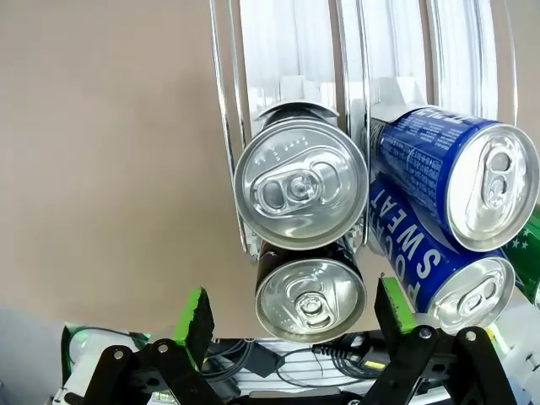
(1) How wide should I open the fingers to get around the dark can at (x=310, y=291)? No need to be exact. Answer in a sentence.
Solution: The real width of the dark can at (x=310, y=291) is roughly 0.05 meters.
